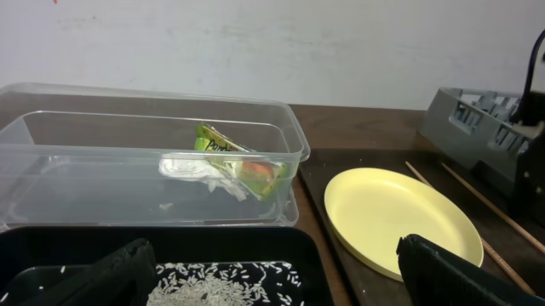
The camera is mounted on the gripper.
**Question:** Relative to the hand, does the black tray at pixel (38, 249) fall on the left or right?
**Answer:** left

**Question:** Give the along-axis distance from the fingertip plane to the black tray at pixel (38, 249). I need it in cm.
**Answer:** 10.2

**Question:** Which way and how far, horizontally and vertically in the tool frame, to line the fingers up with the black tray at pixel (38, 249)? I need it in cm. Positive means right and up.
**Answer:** -20.1, -10.4

